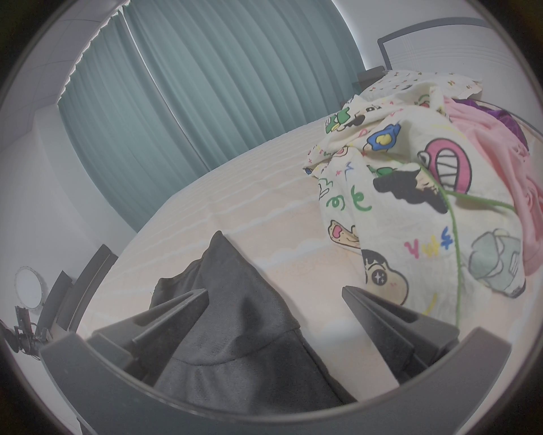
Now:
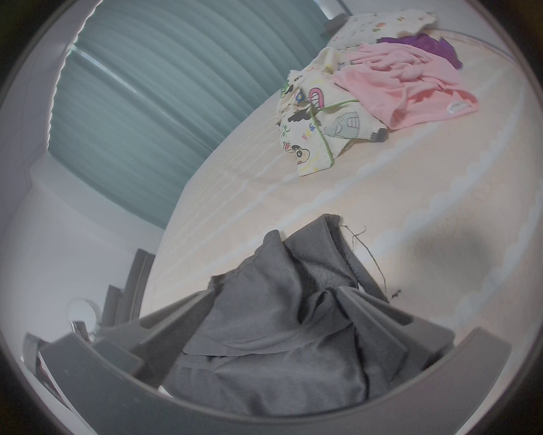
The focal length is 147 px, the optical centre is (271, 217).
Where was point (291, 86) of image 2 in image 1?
[359, 117]
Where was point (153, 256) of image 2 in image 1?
[115, 257]
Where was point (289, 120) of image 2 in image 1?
[380, 187]
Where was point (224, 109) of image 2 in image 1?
[236, 131]
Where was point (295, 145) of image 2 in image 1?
[377, 252]
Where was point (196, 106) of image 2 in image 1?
[209, 117]
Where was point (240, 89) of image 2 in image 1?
[258, 115]
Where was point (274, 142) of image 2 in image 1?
[299, 202]
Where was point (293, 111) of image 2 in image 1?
[364, 162]
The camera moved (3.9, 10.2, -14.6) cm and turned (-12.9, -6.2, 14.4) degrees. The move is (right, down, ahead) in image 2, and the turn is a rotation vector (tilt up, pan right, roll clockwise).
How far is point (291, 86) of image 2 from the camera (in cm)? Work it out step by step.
Same point in image 1: (359, 117)
Lens distortion: too large to triangulate
Depth ≈ 23.8 cm
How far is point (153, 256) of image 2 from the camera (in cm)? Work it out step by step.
Same point in image 1: (115, 257)
Lens distortion: too large to triangulate
Depth ≈ 176.5 cm
